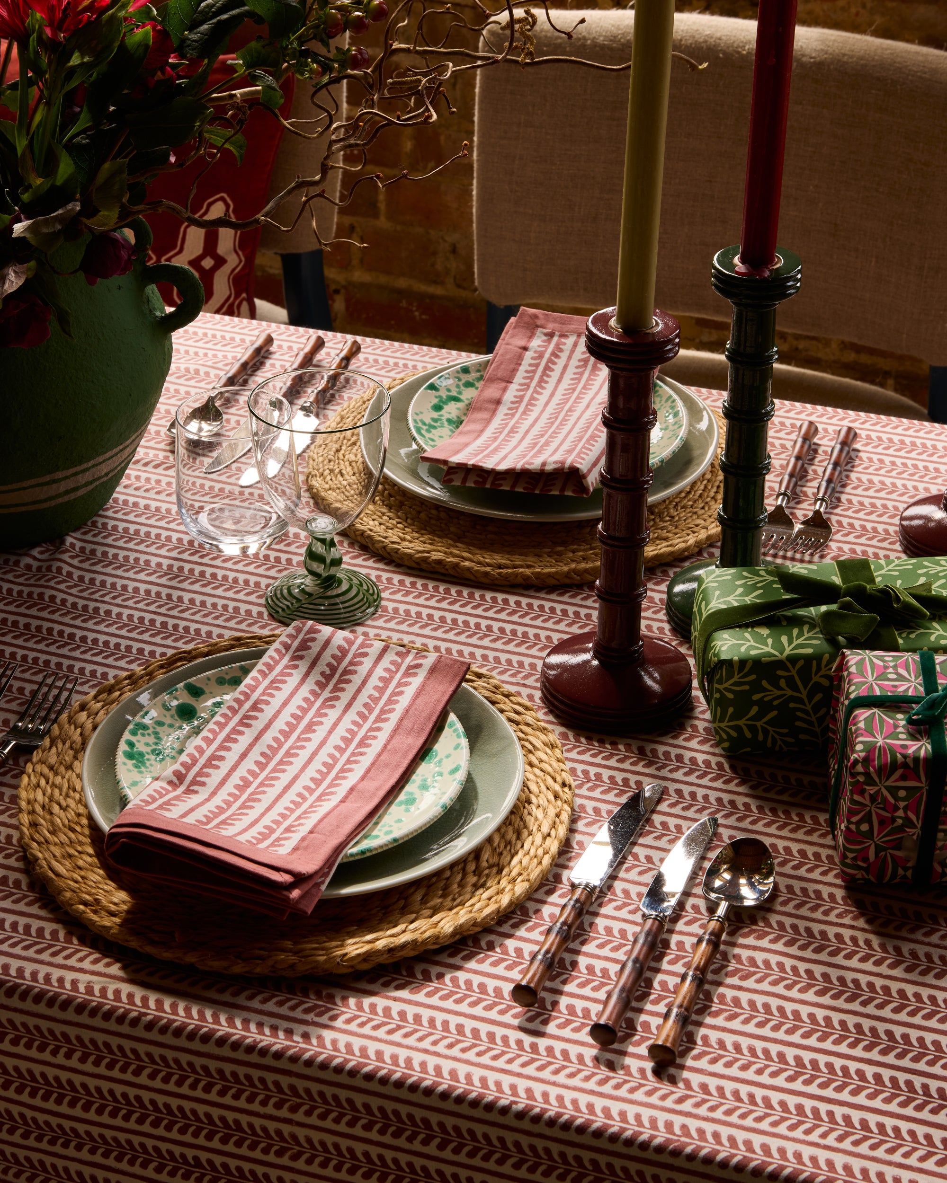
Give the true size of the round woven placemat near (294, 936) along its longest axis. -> roughly 0.33 m
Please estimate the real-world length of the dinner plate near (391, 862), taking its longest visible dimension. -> roughly 0.28 m
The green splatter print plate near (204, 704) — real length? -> roughly 0.22 m
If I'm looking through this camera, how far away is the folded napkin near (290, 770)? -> roughly 1.33 m
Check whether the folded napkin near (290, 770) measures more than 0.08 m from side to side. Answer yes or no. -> yes
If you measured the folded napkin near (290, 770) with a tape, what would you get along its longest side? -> roughly 0.23 m
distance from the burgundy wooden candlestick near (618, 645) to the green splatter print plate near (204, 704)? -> roughly 0.29 m
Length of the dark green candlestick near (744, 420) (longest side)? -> roughly 0.28 m
